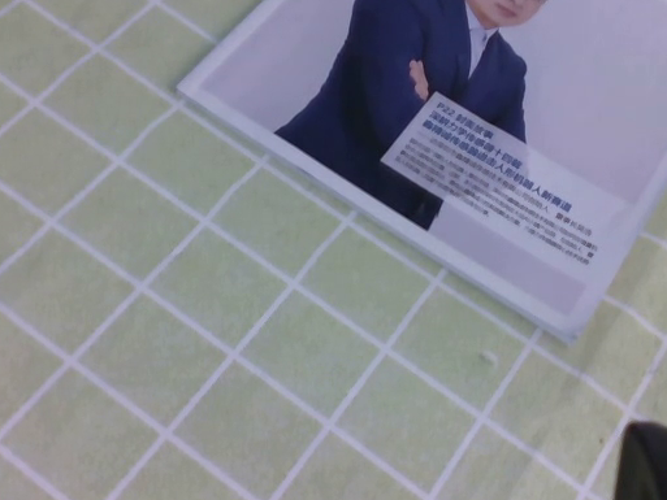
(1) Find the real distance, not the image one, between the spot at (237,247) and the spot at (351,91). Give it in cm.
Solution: 9.9 cm
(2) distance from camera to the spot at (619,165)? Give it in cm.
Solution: 37.4 cm
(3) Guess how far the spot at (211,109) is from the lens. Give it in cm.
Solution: 36.7 cm
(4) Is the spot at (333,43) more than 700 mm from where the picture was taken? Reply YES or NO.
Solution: NO
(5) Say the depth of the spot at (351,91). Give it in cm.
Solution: 37.9 cm
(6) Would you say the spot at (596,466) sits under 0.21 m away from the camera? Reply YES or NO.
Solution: NO
